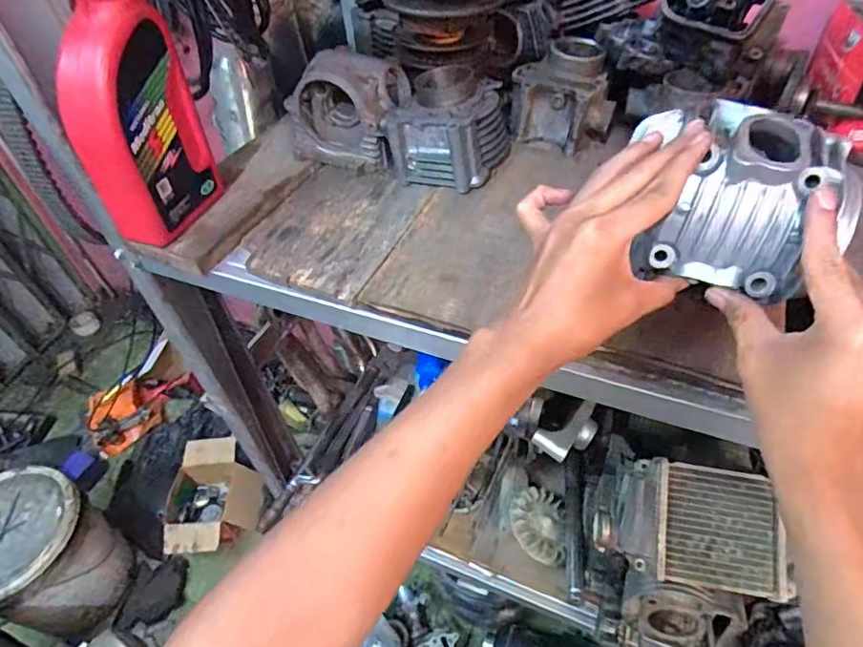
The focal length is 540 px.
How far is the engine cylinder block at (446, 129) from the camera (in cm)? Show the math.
Edge pixels: (382, 128), (507, 128)
Actual size ≈ 13.9 cm
Size in the image = 507 - 382 = 125 px
Distance = focal length · actual size / size in the image = 540 · 13.9 / 125 = 60.0 cm
